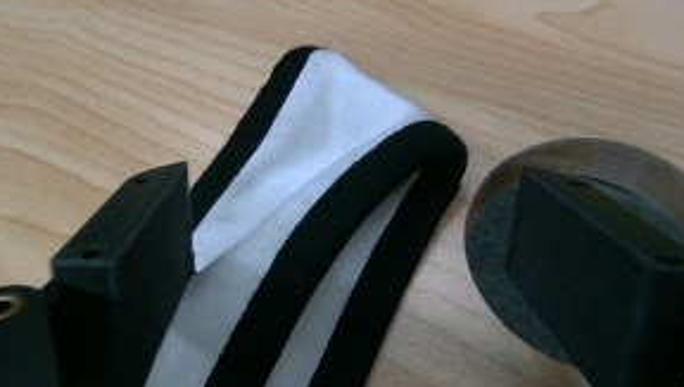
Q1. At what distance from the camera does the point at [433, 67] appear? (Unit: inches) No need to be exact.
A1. 5 in

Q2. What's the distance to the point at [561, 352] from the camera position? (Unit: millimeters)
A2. 104 mm

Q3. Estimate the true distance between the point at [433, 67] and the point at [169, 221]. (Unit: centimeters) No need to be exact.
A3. 8 cm

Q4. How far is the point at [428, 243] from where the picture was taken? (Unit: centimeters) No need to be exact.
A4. 12 cm

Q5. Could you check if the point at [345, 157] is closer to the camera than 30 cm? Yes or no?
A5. Yes

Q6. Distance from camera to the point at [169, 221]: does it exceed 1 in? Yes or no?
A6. Yes

